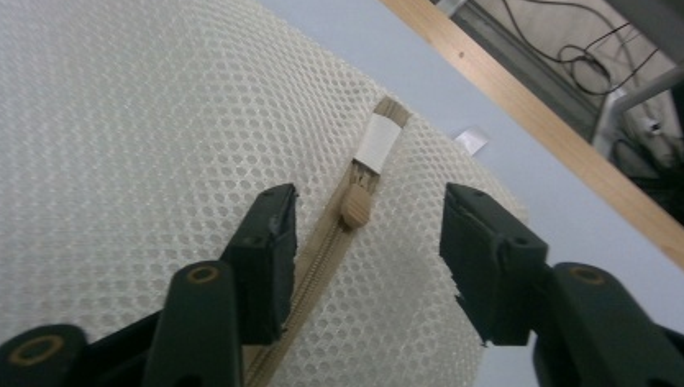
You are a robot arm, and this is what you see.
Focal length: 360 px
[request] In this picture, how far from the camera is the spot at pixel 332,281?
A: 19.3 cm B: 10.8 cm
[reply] B
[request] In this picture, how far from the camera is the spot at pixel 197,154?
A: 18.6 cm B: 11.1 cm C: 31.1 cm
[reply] B
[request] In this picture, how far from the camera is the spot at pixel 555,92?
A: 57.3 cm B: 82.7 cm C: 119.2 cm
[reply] C
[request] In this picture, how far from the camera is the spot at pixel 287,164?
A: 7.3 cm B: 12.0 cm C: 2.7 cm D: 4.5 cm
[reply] B
